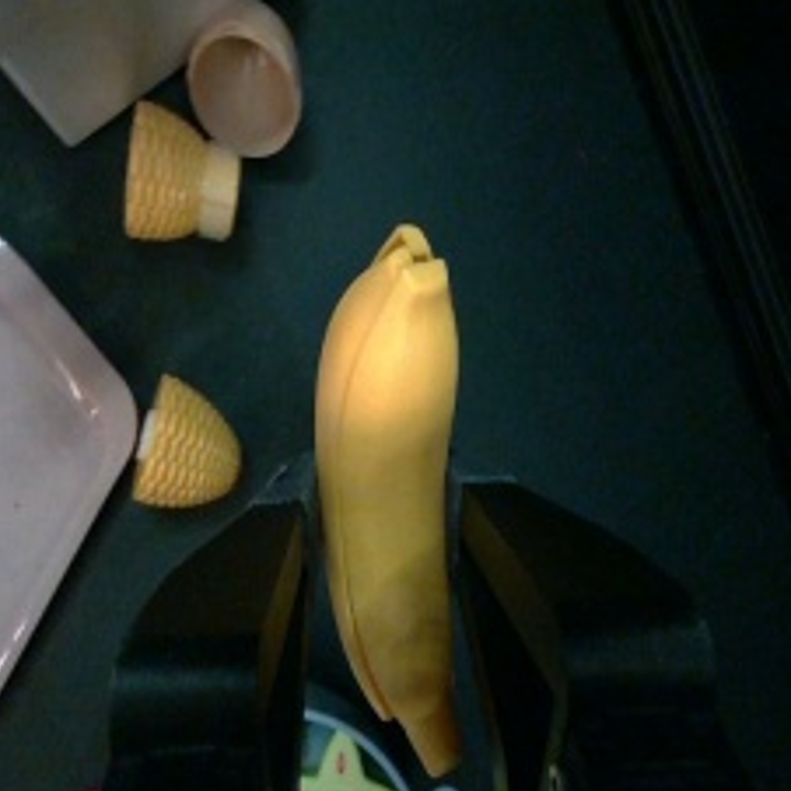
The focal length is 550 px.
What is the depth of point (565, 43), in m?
0.273
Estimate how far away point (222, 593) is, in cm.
8.2
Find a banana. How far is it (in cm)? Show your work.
Pixel: (386, 575)
Opposite edges: (324, 503), (443, 502)
Size in the image = √((443 - 324)² + (503 - 502)²) = 119 px
True size ≈ 2.5 cm
Depth = focal length × true size / size in the image = 550 × 2.5 / 119 = 11.6 cm
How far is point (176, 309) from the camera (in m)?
0.238
